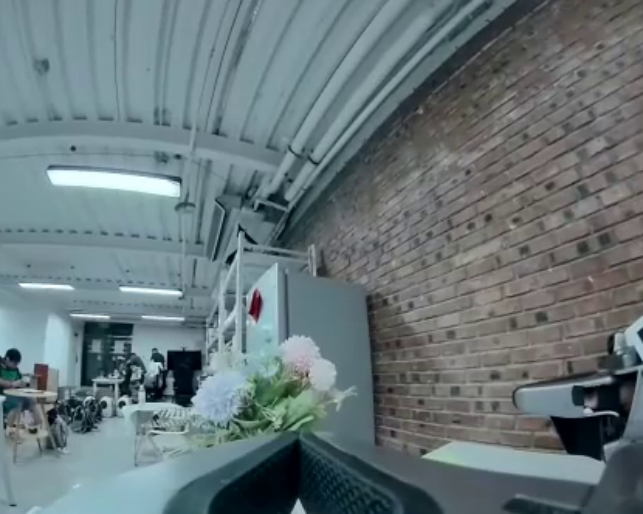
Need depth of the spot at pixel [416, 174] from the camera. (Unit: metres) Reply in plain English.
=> The distance from the camera to the spot at pixel [416, 174] is 1.246 metres.
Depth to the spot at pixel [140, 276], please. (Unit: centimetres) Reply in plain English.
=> The range from the camera to the spot at pixel [140, 276] is 344.8 centimetres.
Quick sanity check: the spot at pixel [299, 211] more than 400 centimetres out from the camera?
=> no
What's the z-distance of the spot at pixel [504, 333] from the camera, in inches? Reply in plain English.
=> The z-distance from the camera to the spot at pixel [504, 333] is 28.2 inches.
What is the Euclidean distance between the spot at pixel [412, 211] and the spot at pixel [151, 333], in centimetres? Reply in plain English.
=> The distance of the spot at pixel [412, 211] from the spot at pixel [151, 333] is about 408.0 centimetres.
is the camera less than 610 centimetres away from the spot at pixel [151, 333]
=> yes
